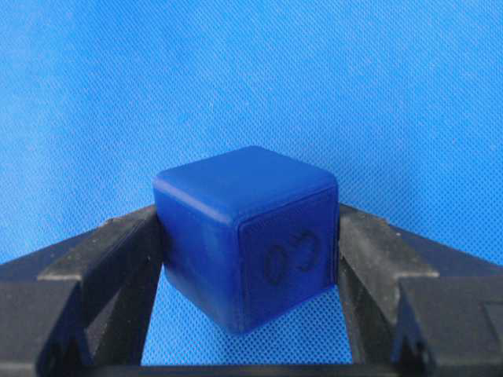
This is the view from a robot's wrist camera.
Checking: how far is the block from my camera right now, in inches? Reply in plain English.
The distance between the camera and the block comes out to 5.0 in.
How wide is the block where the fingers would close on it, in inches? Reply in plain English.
To grasp the block, the gripper must open about 1.8 in.
